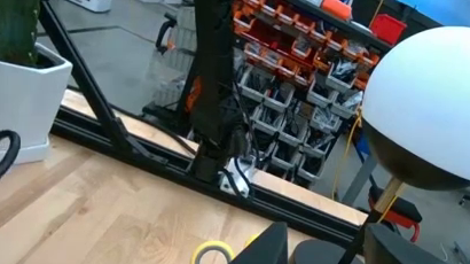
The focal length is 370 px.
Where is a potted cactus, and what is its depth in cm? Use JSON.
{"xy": [2, 76], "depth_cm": 42.6}
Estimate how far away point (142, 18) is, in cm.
489.9
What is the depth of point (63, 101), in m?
0.667
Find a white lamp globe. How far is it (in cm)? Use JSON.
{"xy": [448, 99], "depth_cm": 39.7}
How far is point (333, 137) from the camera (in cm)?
229.0
